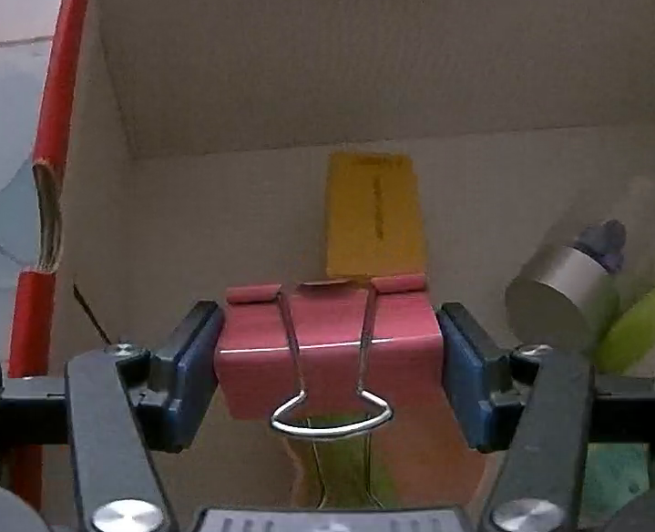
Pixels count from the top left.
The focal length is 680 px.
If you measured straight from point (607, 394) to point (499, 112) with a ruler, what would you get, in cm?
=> 20.8 cm
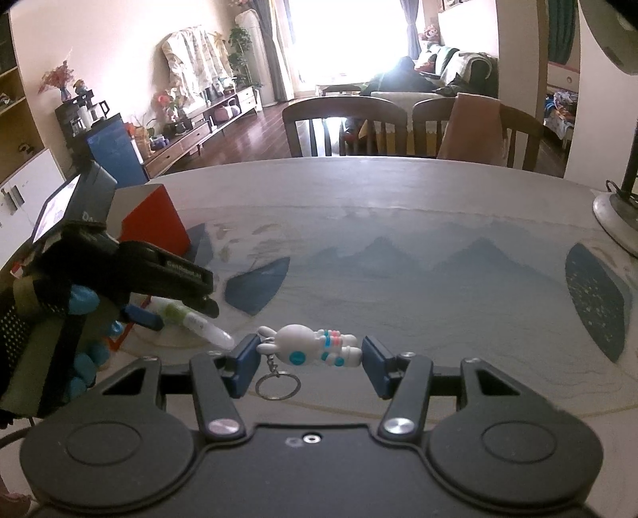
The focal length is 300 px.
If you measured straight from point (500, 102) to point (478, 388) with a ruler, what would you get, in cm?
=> 101.6 cm
